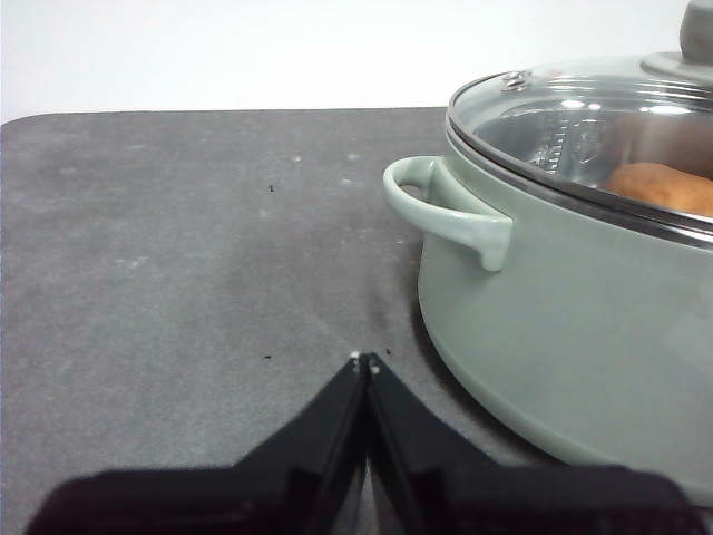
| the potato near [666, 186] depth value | 26.1 cm. |
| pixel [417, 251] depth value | 40.7 cm. |
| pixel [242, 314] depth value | 33.5 cm. |
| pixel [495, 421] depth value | 26.3 cm. |
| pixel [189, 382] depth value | 28.3 cm. |
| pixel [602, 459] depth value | 20.5 cm. |
